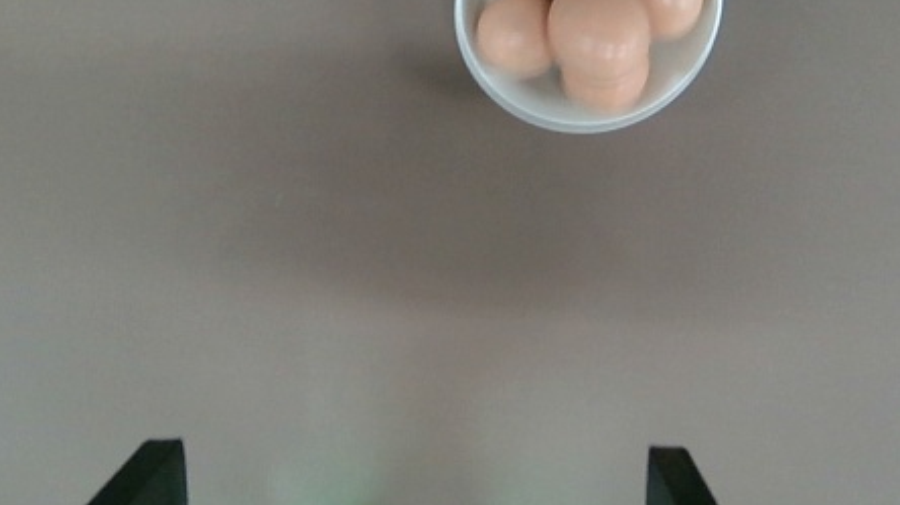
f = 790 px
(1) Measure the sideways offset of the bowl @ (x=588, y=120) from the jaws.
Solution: My estimate is 6.8 cm right.
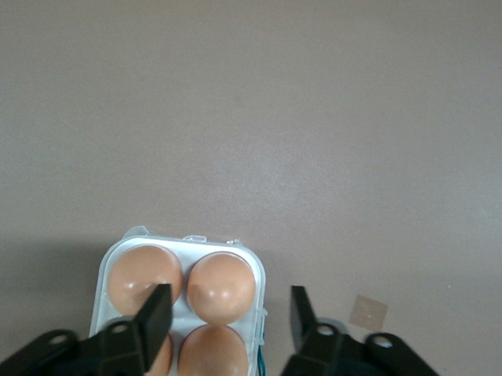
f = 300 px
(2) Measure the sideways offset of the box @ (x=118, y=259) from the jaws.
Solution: My estimate is 6.8 cm left.
